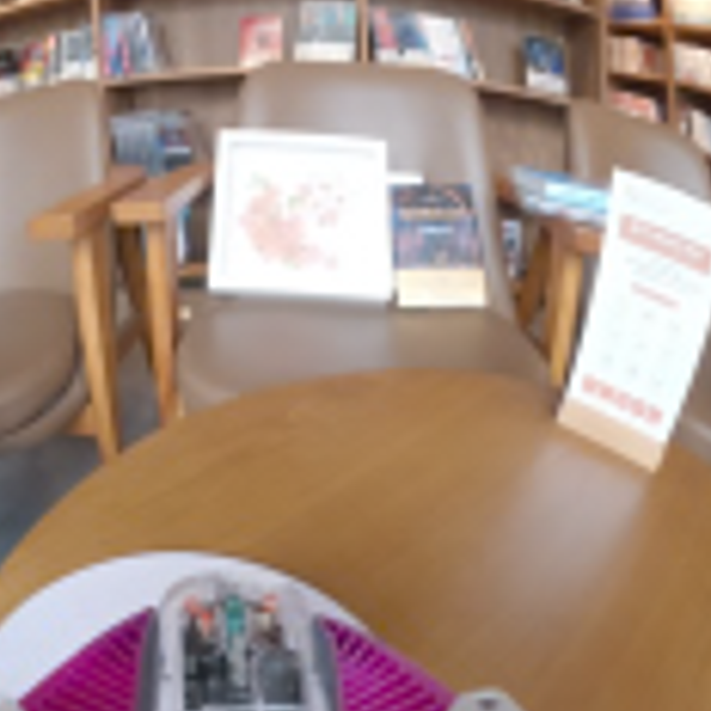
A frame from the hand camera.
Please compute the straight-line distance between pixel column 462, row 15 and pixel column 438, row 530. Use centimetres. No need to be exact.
~204 centimetres

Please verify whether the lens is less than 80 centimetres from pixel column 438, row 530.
yep

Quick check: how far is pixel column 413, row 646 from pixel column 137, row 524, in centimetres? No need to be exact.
About 19 centimetres apart.

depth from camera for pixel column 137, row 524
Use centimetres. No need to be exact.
31 centimetres, roughly.

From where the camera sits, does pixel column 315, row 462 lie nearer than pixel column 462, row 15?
yep

